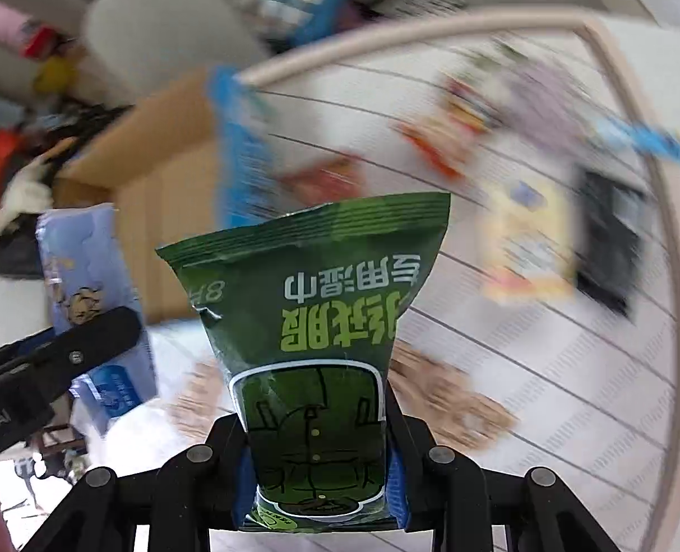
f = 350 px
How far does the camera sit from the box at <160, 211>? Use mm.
399 millimeters
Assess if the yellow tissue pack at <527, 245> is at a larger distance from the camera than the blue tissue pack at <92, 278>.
yes
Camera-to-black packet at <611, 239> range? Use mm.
220 millimeters
